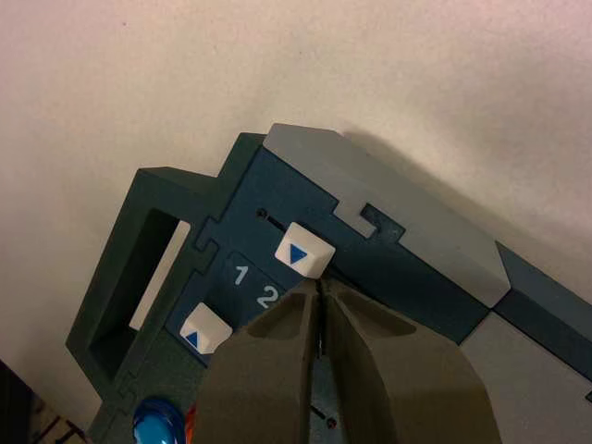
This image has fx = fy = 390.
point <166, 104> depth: 10.5 inches
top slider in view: True
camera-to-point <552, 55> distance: 7.1 inches
